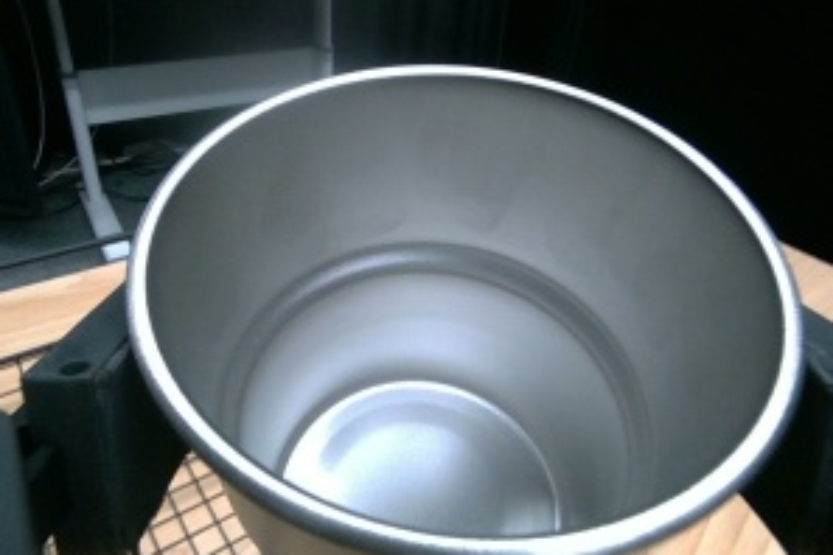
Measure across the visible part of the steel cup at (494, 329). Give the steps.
True size ~ 7.0 cm
Endpoints: (130, 329), (800, 329)
Apparent size = 800 - 130 = 670 px
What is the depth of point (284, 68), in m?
1.846
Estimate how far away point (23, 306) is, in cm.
38.9
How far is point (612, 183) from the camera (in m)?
0.091
